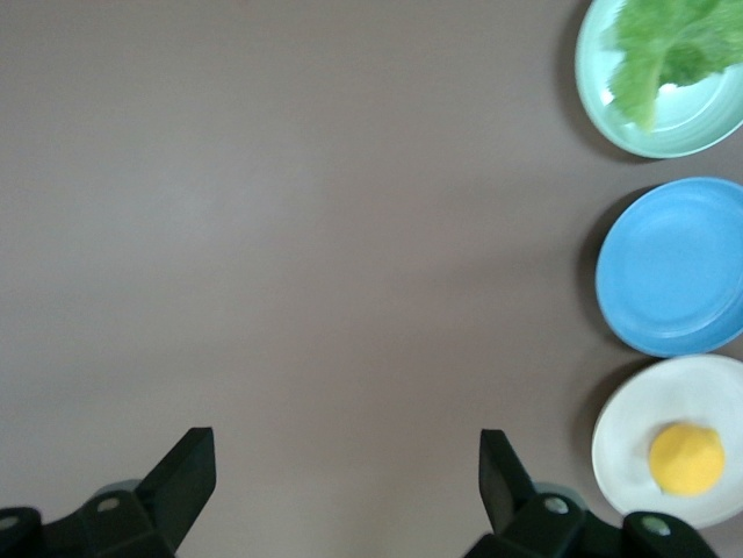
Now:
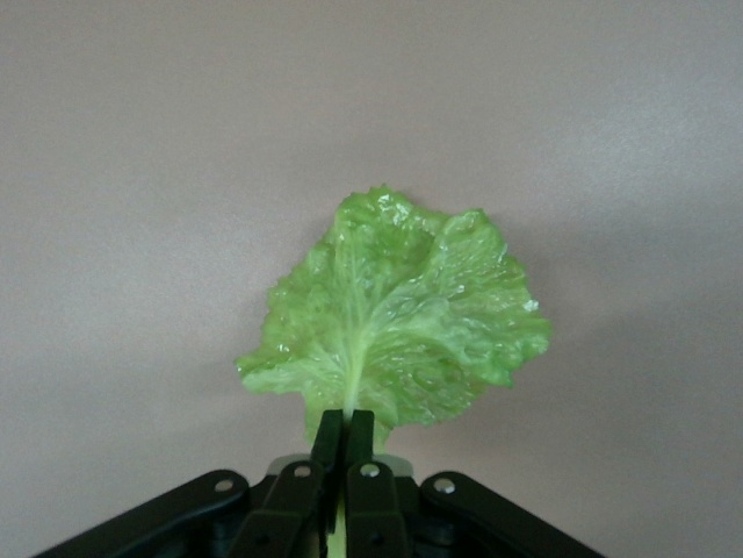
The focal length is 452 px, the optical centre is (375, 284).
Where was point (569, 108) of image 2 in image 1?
[419, 179]
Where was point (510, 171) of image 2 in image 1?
[390, 208]
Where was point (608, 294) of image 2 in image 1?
[433, 268]
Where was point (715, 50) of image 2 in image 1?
[489, 156]
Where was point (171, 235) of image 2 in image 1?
[225, 229]
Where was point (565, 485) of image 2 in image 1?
[409, 353]
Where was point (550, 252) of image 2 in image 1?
[407, 247]
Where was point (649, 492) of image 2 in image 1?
[447, 358]
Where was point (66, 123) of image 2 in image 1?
[171, 171]
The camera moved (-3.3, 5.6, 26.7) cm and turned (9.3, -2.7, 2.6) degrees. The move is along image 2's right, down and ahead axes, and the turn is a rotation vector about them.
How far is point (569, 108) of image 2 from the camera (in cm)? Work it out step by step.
Same point in image 1: (419, 179)
Lens distortion: small
Corrected for the turn = (419, 179) rotated by (-9.3, 2.7, -2.6) degrees = (436, 251)
Parallax in y = 251 − 108 = 143 px
Pixels from centre = 251 − 284 = -33 px
Depth = (focal length × move down − pixels from centre × move ahead) / parallax = (452 × 5.6 − (-33) × 26.7) / 143 = (2531.2 − (-881.1)) / 143 = 3412.3 / 143 = 23.9 cm
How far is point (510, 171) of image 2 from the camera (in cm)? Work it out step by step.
Same point in image 1: (390, 208)
Lens distortion: small
Corrected for the turn = (390, 208) rotated by (-9.3, 2.7, -2.6) degrees = (409, 281)
Parallax in y = 281 − 171 = 110 px
Pixels from centre = 281 − 284 = -3 px
Depth = (focal length × move down − pixels from centre × move ahead) / parallax = (452 × 5.6 − (-3) × 26.7) / 110 = (2531.2 − (-80.1)) / 110 = 2611.3 / 110 = 23.7 cm
